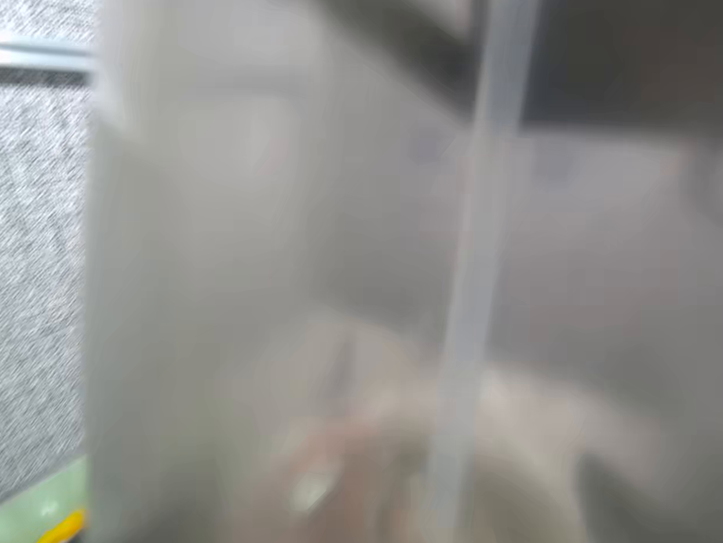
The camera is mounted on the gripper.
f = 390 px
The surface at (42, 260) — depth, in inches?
18.8 inches

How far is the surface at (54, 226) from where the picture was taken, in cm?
48.0 centimetres

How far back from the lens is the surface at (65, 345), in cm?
51.9 centimetres

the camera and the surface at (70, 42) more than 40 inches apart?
no

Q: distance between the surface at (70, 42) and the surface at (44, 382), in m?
0.386 metres

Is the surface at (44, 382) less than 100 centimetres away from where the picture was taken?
yes

